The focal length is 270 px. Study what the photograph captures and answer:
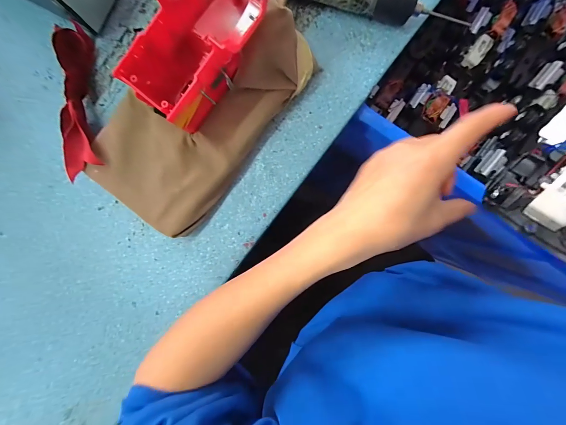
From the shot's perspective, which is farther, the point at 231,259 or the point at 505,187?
the point at 231,259

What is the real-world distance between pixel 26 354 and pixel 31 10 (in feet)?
1.215

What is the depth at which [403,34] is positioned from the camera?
292 millimetres

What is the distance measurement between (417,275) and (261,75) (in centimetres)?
24.7

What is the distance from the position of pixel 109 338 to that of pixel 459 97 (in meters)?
0.624

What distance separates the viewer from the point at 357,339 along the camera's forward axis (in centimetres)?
24.0

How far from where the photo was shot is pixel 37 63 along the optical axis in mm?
290

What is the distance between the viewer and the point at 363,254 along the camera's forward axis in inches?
7.20

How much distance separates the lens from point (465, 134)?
178 mm

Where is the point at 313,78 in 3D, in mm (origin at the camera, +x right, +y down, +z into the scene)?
(33, -146, 294)

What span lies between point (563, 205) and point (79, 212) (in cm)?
41.8

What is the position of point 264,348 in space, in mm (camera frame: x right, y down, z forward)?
(-24, 179, 357)

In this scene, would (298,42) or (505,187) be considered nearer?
(505,187)

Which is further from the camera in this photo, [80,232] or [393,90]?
[393,90]

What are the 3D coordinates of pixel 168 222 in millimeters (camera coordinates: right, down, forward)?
(-111, 10, 262)

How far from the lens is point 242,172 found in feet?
0.968

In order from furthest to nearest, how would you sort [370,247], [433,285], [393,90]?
[393,90] > [433,285] > [370,247]

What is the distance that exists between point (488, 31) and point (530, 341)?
1.702 ft

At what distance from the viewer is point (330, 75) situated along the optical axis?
294 millimetres

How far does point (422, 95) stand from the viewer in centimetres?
46.1

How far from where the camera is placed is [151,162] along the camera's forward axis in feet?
0.882

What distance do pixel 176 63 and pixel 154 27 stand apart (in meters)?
0.037

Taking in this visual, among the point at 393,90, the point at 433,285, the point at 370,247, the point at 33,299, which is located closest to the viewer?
the point at 370,247
